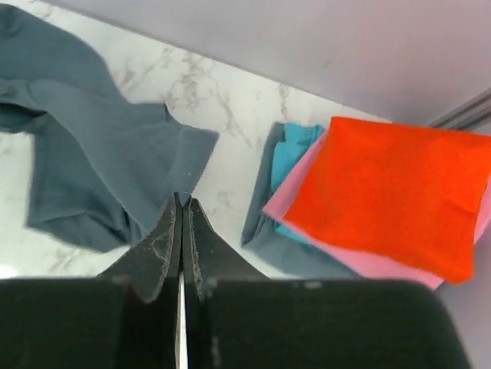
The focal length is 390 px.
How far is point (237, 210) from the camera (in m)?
0.586
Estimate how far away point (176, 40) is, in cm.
66.6
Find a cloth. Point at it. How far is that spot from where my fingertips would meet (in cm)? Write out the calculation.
Where the fingertips would meet: at (182, 207), depth ≈ 14.9 cm
Cloth: at (394, 191), depth ≈ 45.7 cm
Forward = object depth - fingertip depth = 45.7 - 14.9 = 30.8 cm
Right of the fingertips ≈ 24.3 cm
Down from the fingertips ≈ 2.5 cm
Total distance = sqrt(forward^2 + right^2 + down^2) = sqrt(30.8^2 + 24.3^2 + 2.5^2) = 39.3 cm
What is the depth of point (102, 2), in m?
0.637
